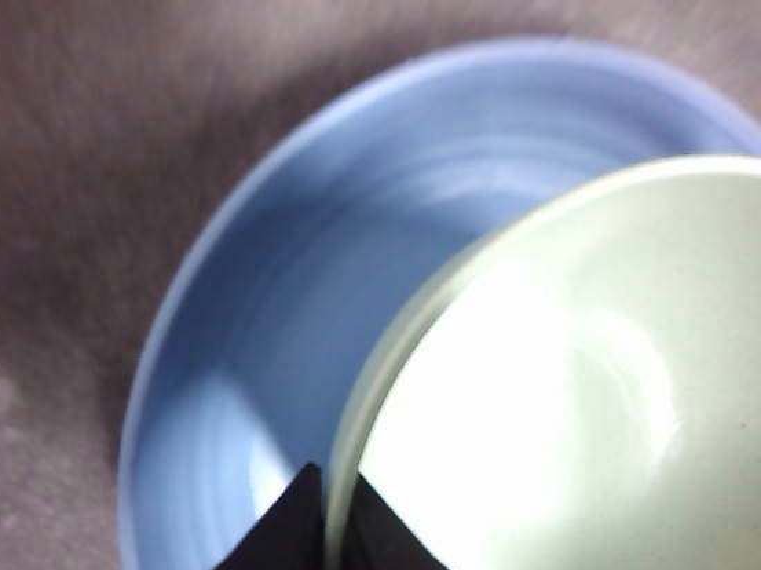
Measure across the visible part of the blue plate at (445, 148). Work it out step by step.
Real size ≈ 15.4 cm
Edge pixels: (121, 453), (637, 56)
Size in the image = √((637 - 121)² + (453 - 56)²) = 651 px
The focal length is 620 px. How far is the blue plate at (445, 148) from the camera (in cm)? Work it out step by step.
Depth = focal length · real size / size in the image = 620 · 15.4 / 651 = 14.7 cm
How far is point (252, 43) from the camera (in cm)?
15.2
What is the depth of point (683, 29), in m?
0.18
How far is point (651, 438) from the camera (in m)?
0.15
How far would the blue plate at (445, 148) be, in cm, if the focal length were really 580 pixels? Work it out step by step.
Depth = focal length · real size / size in the image = 580 · 15.4 / 651 = 13.7 cm
